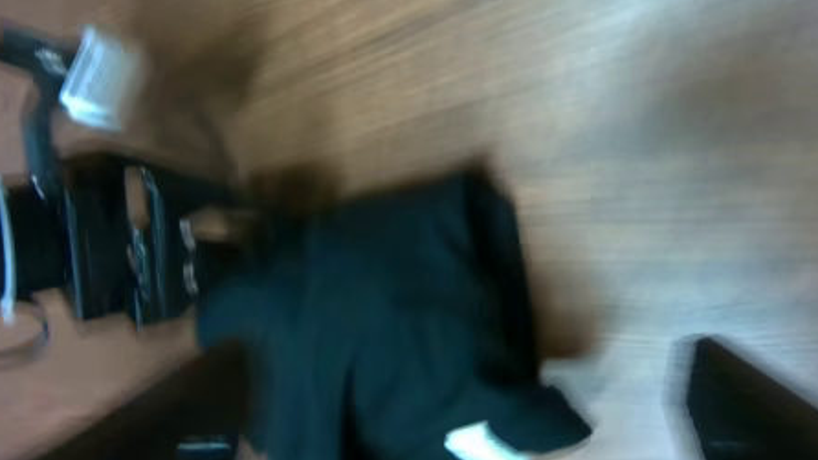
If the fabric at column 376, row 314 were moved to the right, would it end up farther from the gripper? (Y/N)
N

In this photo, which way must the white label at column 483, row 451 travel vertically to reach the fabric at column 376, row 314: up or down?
Up

